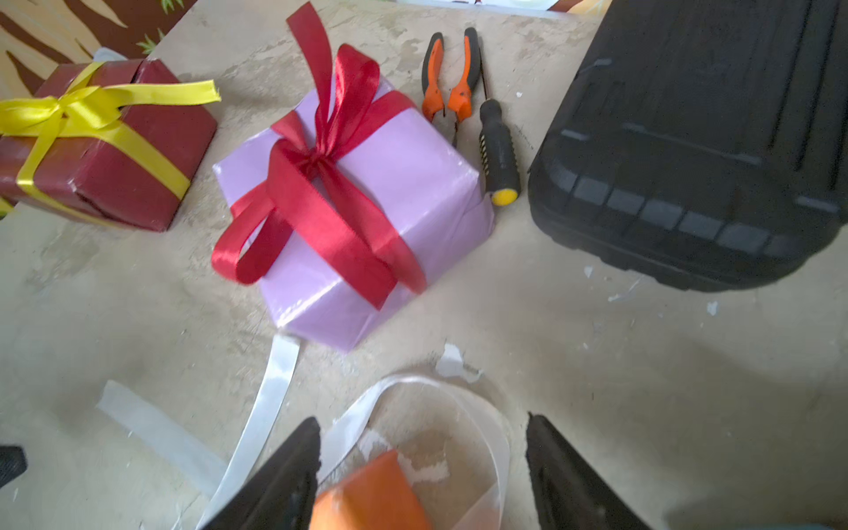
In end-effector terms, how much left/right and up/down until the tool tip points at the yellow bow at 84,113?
Left: 26.7 centimeters, up: 8.3 centimeters.
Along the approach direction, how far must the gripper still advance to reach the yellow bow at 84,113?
19.2 centimeters.
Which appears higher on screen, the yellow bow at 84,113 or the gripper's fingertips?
The yellow bow at 84,113.
